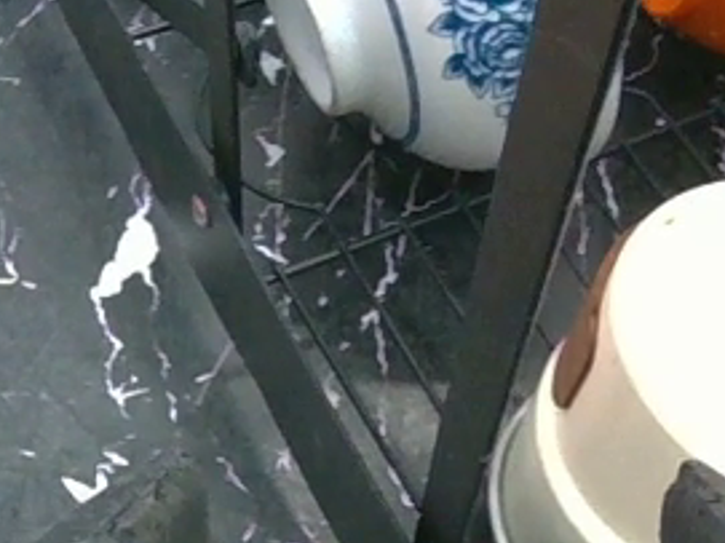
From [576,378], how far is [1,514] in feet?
0.483

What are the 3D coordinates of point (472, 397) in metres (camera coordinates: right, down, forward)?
(0.016, 0.018, 0.164)

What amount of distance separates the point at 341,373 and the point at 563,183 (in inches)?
7.25

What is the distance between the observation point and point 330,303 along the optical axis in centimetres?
31.6

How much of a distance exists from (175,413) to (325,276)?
0.057 m

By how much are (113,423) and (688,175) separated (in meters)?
0.186

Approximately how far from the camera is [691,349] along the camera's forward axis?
0.612ft

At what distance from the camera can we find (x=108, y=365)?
0.301 metres

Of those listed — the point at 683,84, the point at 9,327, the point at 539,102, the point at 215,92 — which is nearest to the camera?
the point at 539,102

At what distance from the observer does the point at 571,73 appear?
11.1cm

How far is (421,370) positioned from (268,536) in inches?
2.38

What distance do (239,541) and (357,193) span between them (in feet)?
0.359

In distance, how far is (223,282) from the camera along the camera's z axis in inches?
10.64

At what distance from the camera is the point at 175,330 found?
30.8 centimetres

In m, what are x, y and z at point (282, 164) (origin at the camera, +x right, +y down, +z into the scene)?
(-0.023, -0.030, 0.341)

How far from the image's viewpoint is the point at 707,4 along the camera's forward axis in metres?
0.317

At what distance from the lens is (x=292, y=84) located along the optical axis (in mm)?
358

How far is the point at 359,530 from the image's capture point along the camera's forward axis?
9.25 inches

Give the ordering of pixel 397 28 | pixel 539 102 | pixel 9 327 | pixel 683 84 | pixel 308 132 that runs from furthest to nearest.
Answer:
pixel 683 84 → pixel 308 132 → pixel 9 327 → pixel 397 28 → pixel 539 102

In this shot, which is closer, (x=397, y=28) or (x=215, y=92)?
(x=215, y=92)

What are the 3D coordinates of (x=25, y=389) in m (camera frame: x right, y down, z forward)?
(-0.084, 0.030, 0.295)

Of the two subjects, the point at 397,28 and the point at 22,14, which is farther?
the point at 22,14

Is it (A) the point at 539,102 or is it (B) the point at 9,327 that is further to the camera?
(B) the point at 9,327
